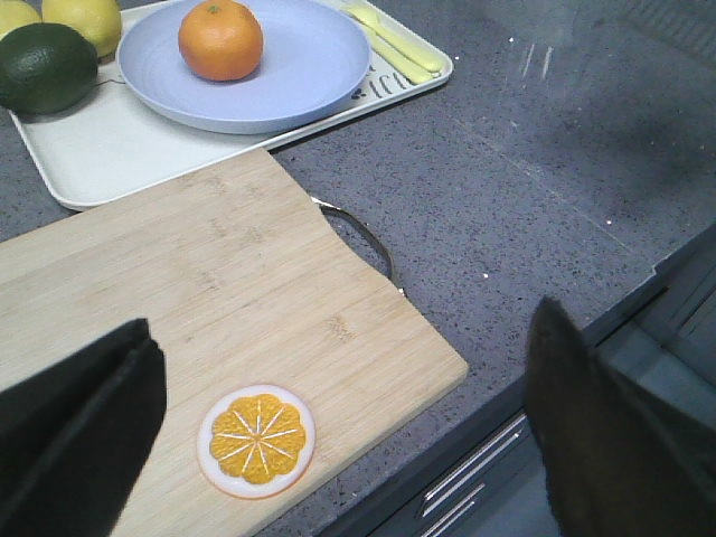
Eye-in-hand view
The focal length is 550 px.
The image puts pixel (684,95) at a depth of 550 millimeters.
The image puts pixel (363,358) at a depth of 314 millimeters.
The image puts pixel (527,148) at a depth of 479 millimeters.
The image puts pixel (200,176) at a depth of 408 millimeters.
The image puts pixel (180,173) at a depth of 408 millimeters.
The image puts pixel (671,471) at a depth of 67 millimeters.
